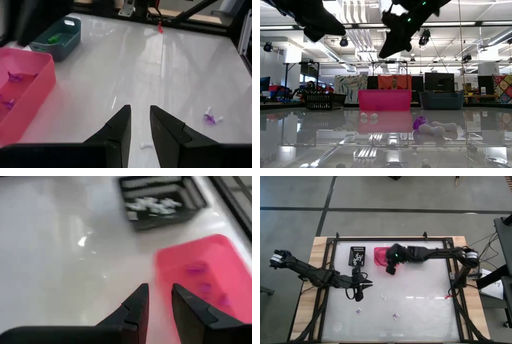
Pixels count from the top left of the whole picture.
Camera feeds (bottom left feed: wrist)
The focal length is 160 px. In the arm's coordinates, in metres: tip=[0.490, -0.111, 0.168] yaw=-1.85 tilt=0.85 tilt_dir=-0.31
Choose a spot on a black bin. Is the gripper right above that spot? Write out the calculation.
Black bin: at (159, 201)
Where the gripper would land: (151, 327)
Gap right in the image ≈ 0.016 m
Gap up in the image ≈ 0.252 m
Image right, in the arm's axes = (cos(yaw), sin(yaw)) = (cos(-1.85), sin(-1.85)) = (-0.276, -0.961)
Image up, in the arm's axes = (-sin(yaw), cos(yaw)) = (0.961, -0.276)
Move = gap right · image right + gap up · image up = 0.016 · (-0.276, -0.961) + 0.252 · (0.961, -0.276) = (0.238, -0.085) m
Goal = tip + move = (0.490, -0.111) + (0.238, -0.085) = (0.728, -0.196) m
Length of the move = √(0.238² + (-0.085)²) = 0.253 m
Lined up (within 0.02 m)? 0.253 ≥ 0.02, so no
